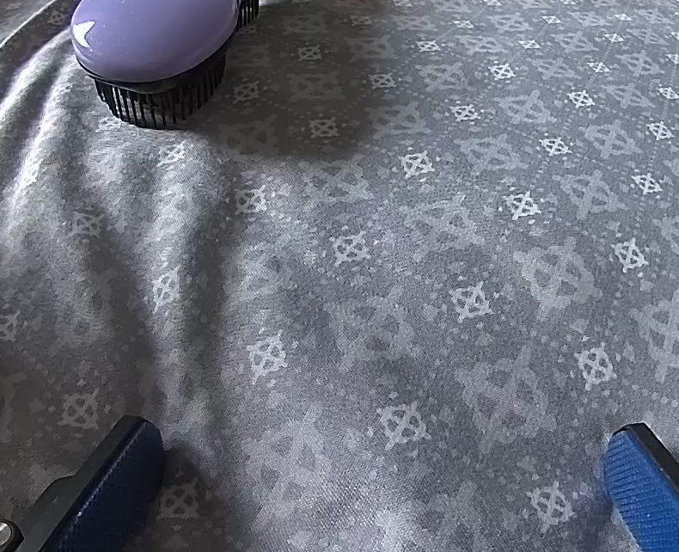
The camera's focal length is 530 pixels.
the camera and the point at (651,150) less than 20 in apart? -> Yep.
how far away is the point at (434,201) from the point at (584,205)
I need it in inches. -> 2.0 in.
Can you tell how far the point at (294,34) is from the camera? I need it in inches. -> 8.7 in.
Which has the larger depth value, the point at (236,147) or the point at (626,85)? -> The point at (626,85).
Looking at this photo, what's the depth of the point at (434,201)? I need it in inches. -> 6.1 in.
Now find how far the point at (294,34) is from the point at (651,150). I need it in inches. -> 6.3 in.
Depth to the point at (560,180), please. I need it in inches. -> 6.4 in.
